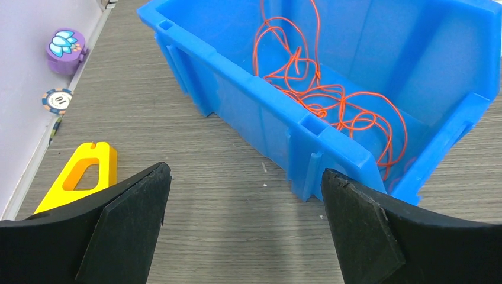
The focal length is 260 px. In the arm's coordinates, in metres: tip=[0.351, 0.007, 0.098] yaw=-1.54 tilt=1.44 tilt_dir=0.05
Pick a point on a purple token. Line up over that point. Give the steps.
Purple token: pixel (66, 50)
Where the gripper would land: (259, 216)
Gap right in the picture ≈ -0.267 m
Gap up in the picture ≈ 0.239 m
Picture right, in the arm's axes = (cos(yaw), sin(yaw)) = (cos(-1.54), sin(-1.54)) = (0.031, -1.000)
Picture up, in the arm's axes = (-sin(yaw), cos(yaw)) = (1.000, 0.031)
Move = gap right · picture right + gap up · picture up = -0.267 · (0.031, -1.000) + 0.239 · (1.000, 0.031) = (0.231, 0.274) m
New position = tip + move = (0.351, 0.007) + (0.231, 0.274) = (0.582, 0.281) m
Length of the move = √(0.231² + 0.274²) = 0.358 m
Lined up to begin with (within 0.02 m)? 0.358 ≥ 0.02, so no
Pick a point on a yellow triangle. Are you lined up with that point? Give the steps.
Yellow triangle: pixel (83, 171)
Where the gripper would land: (259, 216)
Gap right in the picture ≈ -0.180 m
Gap up in the picture ≈ 0.051 m
Picture right, in the arm's axes = (cos(yaw), sin(yaw)) = (cos(-1.54), sin(-1.54)) = (0.031, -1.000)
Picture up, in the arm's axes = (-sin(yaw), cos(yaw)) = (1.000, 0.031)
Move = gap right · picture right + gap up · picture up = -0.180 · (0.031, -1.000) + 0.051 · (1.000, 0.031) = (0.045, 0.182) m
New position = tip + move = (0.351, 0.007) + (0.045, 0.182) = (0.396, 0.189) m
Length of the move = √(0.045² + 0.182²) = 0.187 m
Lined up (within 0.02 m)? 0.187 ≥ 0.02, so no
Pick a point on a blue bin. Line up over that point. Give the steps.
Blue bin: pixel (248, 112)
Where the gripper would land: (259, 216)
Gap right in the picture ≈ 0.001 m
Gap up in the picture ≈ 0.056 m
Picture right, in the arm's axes = (cos(yaw), sin(yaw)) = (cos(-1.54), sin(-1.54)) = (0.031, -1.000)
Picture up, in the arm's axes = (-sin(yaw), cos(yaw)) = (1.000, 0.031)
Move = gap right · picture right + gap up · picture up = 0.001 · (0.031, -1.000) + 0.056 · (1.000, 0.031) = (0.056, 0.001) m
New position = tip + move = (0.351, 0.007) + (0.056, 0.001) = (0.407, 0.008) m
Length of the move = √(0.056² + 0.001²) = 0.056 m
Lined up to begin with (within 0.02 m)? 0.056 ≥ 0.02, so no
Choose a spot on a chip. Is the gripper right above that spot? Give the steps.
Chip: pixel (59, 100)
Where the gripper would land: (259, 216)
Gap right in the picture ≈ -0.258 m
Gap up in the picture ≈ 0.160 m
Picture right, in the arm's axes = (cos(yaw), sin(yaw)) = (cos(-1.54), sin(-1.54)) = (0.031, -1.000)
Picture up, in the arm's axes = (-sin(yaw), cos(yaw)) = (1.000, 0.031)
Move = gap right · picture right + gap up · picture up = -0.258 · (0.031, -1.000) + 0.160 · (1.000, 0.031) = (0.152, 0.263) m
New position = tip + move = (0.351, 0.007) + (0.152, 0.263) = (0.503, 0.270) m
Length of the move = √(0.152² + 0.263²) = 0.304 m
Lined up (within 0.02 m)? 0.304 ≥ 0.02, so no
